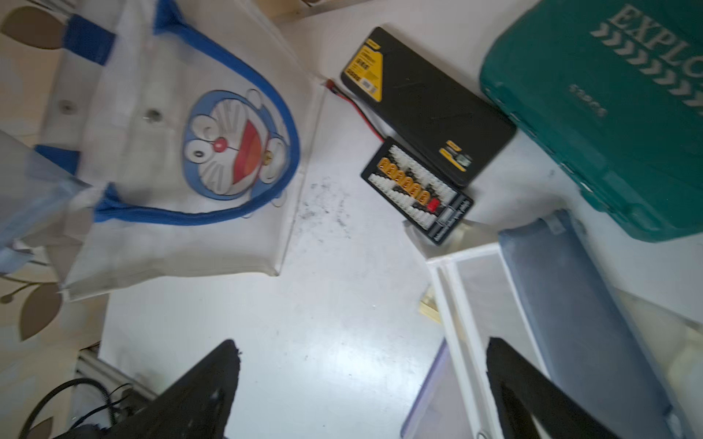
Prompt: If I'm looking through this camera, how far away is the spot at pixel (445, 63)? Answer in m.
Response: About 0.338 m

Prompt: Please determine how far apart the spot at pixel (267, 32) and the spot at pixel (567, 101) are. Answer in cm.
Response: About 33.8 cm

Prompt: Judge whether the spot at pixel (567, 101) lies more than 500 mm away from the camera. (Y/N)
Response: N

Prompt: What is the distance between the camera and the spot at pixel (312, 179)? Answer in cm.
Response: About 40.5 cm

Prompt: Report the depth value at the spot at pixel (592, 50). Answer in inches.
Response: About 9.2 in

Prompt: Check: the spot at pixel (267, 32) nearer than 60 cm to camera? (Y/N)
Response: Y

